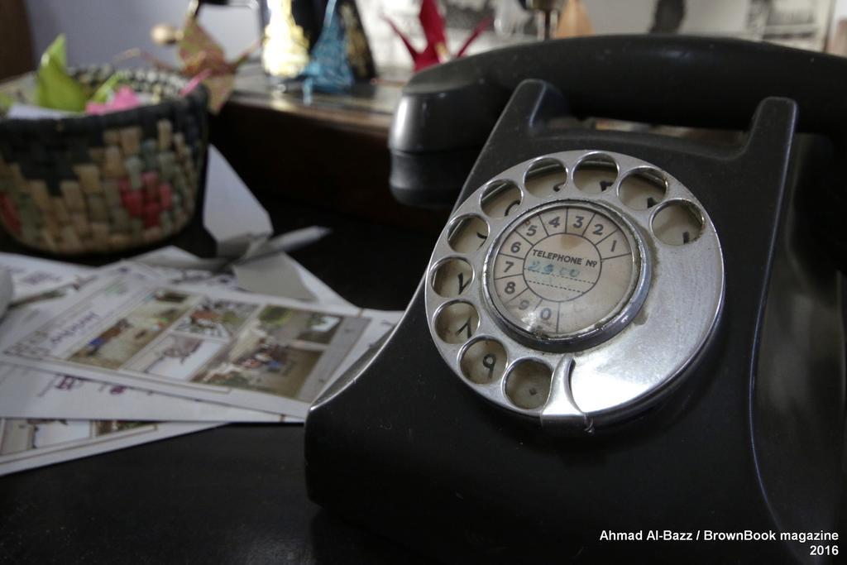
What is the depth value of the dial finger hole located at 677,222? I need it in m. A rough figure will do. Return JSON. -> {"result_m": 0.27}
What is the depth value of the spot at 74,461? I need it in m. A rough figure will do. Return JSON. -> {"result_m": 0.31}
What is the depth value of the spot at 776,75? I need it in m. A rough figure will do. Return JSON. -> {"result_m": 0.30}
